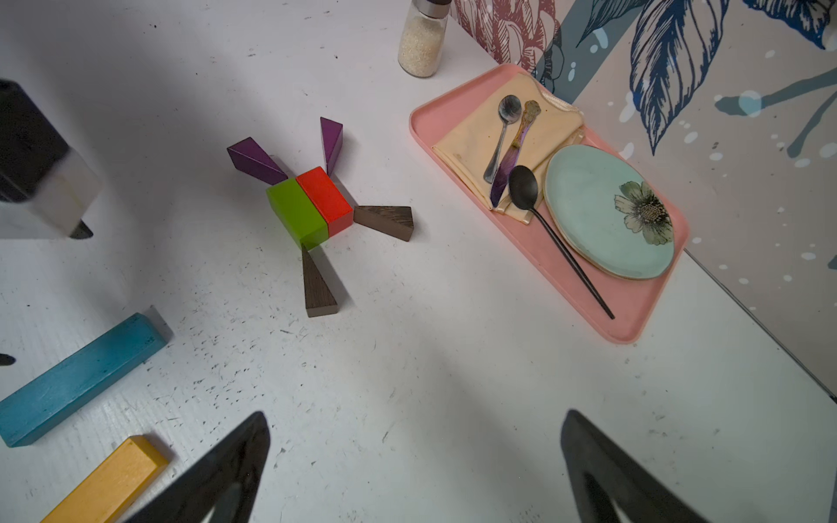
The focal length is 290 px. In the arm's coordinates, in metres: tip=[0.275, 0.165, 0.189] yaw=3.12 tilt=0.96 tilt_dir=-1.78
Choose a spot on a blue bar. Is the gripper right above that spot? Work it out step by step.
Blue bar: at (117, 347)
Where the gripper would land: (362, 420)
Gap right in the picture ≈ -0.186 m
Gap up in the picture ≈ 0.044 m
Picture right, in the arm's axes = (cos(yaw), sin(yaw)) = (cos(3.12), sin(3.12)) = (-1.000, 0.022)
Picture up, in the arm's axes = (-sin(yaw), cos(yaw)) = (-0.022, -1.000)
Move = gap right × picture right + gap up × picture up = -0.186 × (-1.000, 0.022) + 0.044 × (-0.022, -1.000) = (0.185, -0.048) m
Target = tip + move = (0.275, 0.165) + (0.185, -0.048) = (0.460, 0.117) m
Distance to move = √(0.185² + (-0.048)²) = 0.191 m
Lined up (within 0.02 m)? 0.191 ≥ 0.02, so no
